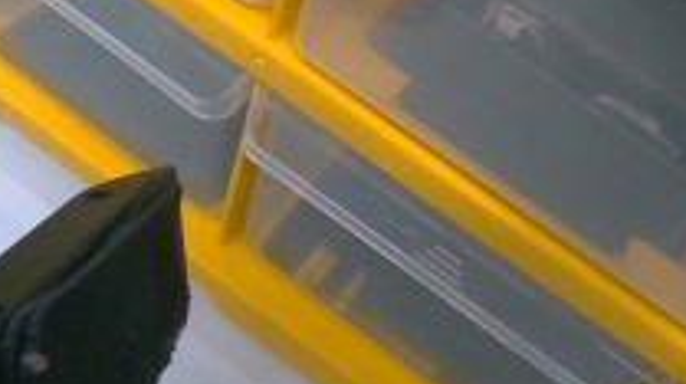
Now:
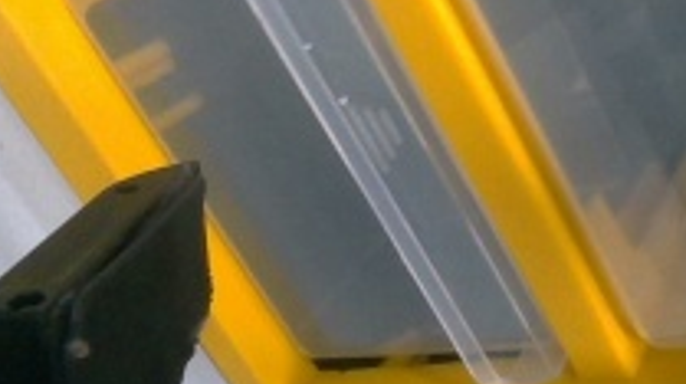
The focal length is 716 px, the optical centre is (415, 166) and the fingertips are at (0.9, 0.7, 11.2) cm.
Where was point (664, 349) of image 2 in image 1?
out of view
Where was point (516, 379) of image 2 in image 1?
out of view
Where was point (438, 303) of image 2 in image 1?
[549, 370]
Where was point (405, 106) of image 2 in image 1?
[453, 237]
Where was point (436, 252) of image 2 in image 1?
[529, 332]
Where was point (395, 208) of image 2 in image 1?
[482, 312]
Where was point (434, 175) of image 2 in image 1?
[497, 277]
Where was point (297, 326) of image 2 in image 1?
out of view
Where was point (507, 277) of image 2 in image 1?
[593, 333]
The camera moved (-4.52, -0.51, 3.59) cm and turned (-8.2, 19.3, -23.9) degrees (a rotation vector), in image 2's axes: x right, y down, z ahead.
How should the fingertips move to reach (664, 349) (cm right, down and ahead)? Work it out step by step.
In image 1: out of view, so can't triangulate
Depth ~ 12.6 cm
Right of the camera = (x - centre x) * depth / focal length = (664 - 415) * 12.6 / 716 = 4.4 cm
Down from the camera = (y - centre y) * depth / focal length = (349 - 166) * 12.6 / 716 = 3.2 cm
From the fingertips = (right, down, depth) - fingertips = (4.4, 3.2, 12.6) - (0.9, 0.7, 11.2) = (3.5, 2.5, 1.4) cm
Between the fingers? no
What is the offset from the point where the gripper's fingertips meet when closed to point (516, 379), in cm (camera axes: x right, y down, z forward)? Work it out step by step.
In image 1: out of view, so can't triangulate
Depth ~ 13.6 cm
Right of the camera = (x - centre x) * depth / focal length = (516 - 415) * 13.6 / 716 = 1.9 cm
Down from the camera = (y - centre y) * depth / focal length = (379 - 166) * 13.6 / 716 = 4.0 cm
From the fingertips = (right, down, depth) - fingertips = (1.9, 4.0, 13.6) - (0.9, 0.7, 11.2) = (1.0, 3.3, 2.4) cm
Between the fingers? no
